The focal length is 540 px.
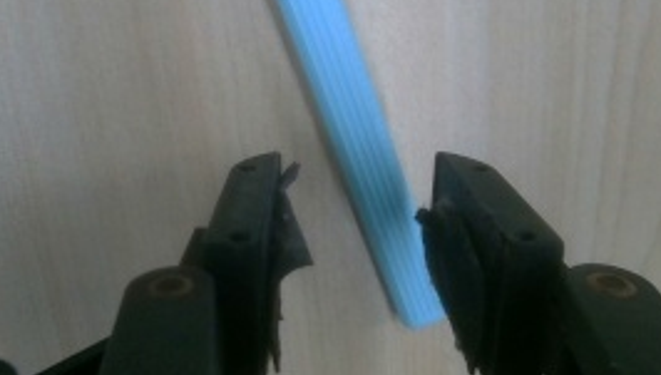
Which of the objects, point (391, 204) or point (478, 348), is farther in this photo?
point (391, 204)

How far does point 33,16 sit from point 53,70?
1.2cm

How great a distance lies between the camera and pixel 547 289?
0.233 ft

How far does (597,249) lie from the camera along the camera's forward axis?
157 mm

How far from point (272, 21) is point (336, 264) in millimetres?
63

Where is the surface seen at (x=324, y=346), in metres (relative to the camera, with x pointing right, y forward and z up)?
(-0.002, 0.149, -0.043)

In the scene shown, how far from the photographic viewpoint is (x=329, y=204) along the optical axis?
0.135 meters

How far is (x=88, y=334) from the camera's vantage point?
0.435 ft

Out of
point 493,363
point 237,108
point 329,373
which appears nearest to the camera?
point 493,363

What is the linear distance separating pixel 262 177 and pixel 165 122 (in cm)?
4.1

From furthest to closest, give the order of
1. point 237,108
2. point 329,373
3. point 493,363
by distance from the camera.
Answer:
point 329,373
point 237,108
point 493,363

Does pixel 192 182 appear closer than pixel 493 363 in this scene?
No

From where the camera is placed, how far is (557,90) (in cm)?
13.8

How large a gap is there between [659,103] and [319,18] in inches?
3.79

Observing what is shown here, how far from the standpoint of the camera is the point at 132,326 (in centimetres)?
6.2

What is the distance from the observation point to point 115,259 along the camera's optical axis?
0.128 m

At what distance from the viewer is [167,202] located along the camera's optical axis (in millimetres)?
126

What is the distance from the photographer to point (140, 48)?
4.47 inches

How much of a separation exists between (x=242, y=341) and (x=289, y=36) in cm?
7.1

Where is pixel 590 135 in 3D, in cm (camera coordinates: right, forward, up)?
(6.8, 14.4, 1.4)

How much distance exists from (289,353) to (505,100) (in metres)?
0.087

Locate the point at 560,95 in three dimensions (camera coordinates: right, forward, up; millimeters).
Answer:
(58, 138, 23)

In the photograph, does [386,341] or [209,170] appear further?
[386,341]
